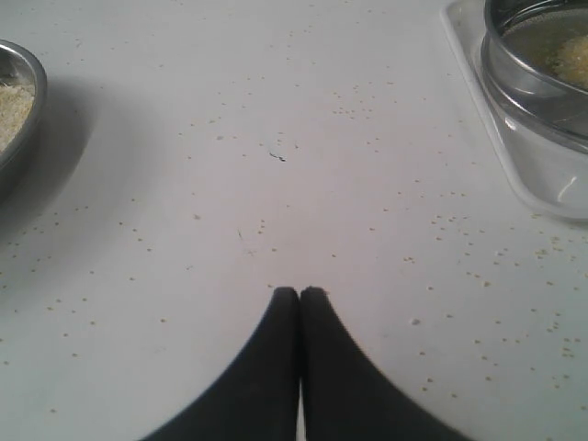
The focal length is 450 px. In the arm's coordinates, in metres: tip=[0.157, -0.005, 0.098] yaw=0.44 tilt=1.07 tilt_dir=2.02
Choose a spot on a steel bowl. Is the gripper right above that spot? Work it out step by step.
Steel bowl: pixel (21, 68)
Where the gripper would land: (302, 436)
Error right in the image ≈ -0.220 m
Error up in the image ≈ 0.264 m
Image right, in the arm's axes = (cos(yaw), sin(yaw)) = (cos(0.44), sin(0.44)) = (0.905, 0.426)
Image up, in the arm's axes = (-sin(yaw), cos(yaw)) = (-0.426, 0.905)
Move = error right × image right + error up × image up = -0.220 × (0.905, 0.426) + 0.264 × (-0.426, 0.905) = (-0.312, 0.145) m
Target = tip + move = (0.157, -0.005) + (-0.312, 0.145) = (-0.155, 0.140) m
Length of the move = √((-0.312)² + 0.145²) = 0.344 m
Lined up (within 0.02 m)? 0.344 ≥ 0.02, so no
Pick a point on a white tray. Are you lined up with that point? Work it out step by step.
White tray: pixel (546, 174)
Where the gripper would land: (302, 436)
Error right in the image ≈ 0.161 m
Error up in the image ≈ 0.153 m
Image right, in the arm's axes = (cos(yaw), sin(yaw)) = (cos(0.44), sin(0.44)) = (0.905, 0.426)
Image up, in the arm's axes = (-sin(yaw), cos(yaw)) = (-0.426, 0.905)
Move = error right × image right + error up × image up = 0.161 × (0.905, 0.426) + 0.153 × (-0.426, 0.905) = (0.081, 0.207) m
Target = tip + move = (0.157, -0.005) + (0.081, 0.207) = (0.238, 0.202) m
Length of the move = √(0.081² + 0.207²) = 0.222 m
Lined up (within 0.02 m)? 0.222 ≥ 0.02, so no
